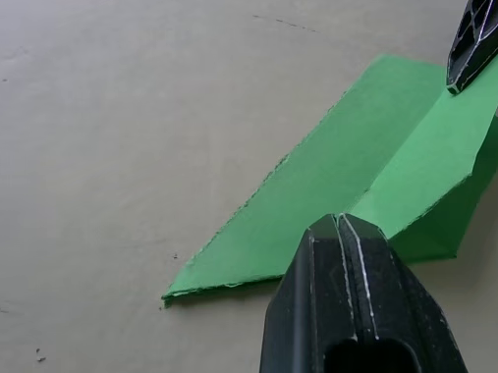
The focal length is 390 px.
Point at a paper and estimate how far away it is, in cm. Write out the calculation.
Location: (396, 148)
Edges: (309, 133), (443, 257)
Span in the image = sqrt((443 - 309)^2 + (257 - 133)^2) = 183 px
Actual span ≈ 6.9 cm
Distance from the camera = focal length * actual span / span in the image = 390 * 6.9 / 183 = 14.7 cm
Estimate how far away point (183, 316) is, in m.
0.112
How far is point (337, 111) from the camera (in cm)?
16.3
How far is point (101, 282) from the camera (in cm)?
11.3
